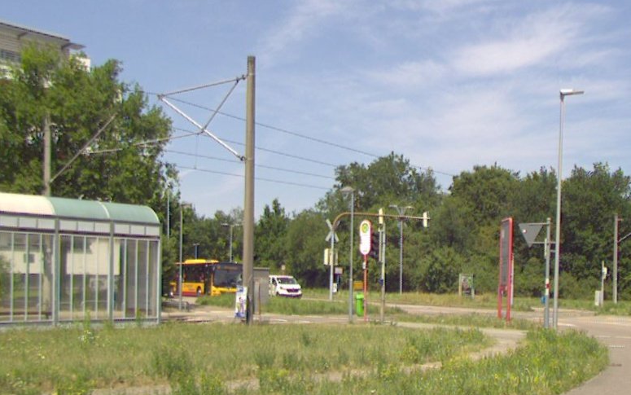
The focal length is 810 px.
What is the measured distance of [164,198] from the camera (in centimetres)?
5518

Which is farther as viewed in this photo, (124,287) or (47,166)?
(47,166)

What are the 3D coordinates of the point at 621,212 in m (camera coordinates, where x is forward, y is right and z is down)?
(79.05, 29.95, 1.53)

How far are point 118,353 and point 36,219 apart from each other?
5634 millimetres

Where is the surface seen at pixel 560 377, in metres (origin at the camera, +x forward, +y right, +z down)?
(13.20, 4.10, 2.89)

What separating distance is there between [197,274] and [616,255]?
109 ft

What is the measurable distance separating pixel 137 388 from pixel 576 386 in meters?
7.22

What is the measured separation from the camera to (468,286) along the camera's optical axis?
229 ft

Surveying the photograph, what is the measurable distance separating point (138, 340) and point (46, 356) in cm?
313

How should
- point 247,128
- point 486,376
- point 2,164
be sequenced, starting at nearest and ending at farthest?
point 486,376, point 247,128, point 2,164

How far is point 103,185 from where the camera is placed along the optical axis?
1244 inches

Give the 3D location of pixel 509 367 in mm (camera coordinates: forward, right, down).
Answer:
(11608, 2841, 2402)

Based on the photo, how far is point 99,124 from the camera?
105 feet

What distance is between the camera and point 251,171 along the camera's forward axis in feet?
75.7

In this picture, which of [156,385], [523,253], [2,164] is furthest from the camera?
[523,253]

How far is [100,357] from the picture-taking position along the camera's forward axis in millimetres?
12572

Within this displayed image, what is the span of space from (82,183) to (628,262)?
48.7 metres

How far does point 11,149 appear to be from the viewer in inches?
1241

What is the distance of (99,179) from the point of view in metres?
31.6

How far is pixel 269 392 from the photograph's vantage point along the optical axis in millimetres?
9802

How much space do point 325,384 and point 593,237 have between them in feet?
240

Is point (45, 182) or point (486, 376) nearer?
point (486, 376)

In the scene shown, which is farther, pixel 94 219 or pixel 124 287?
pixel 124 287
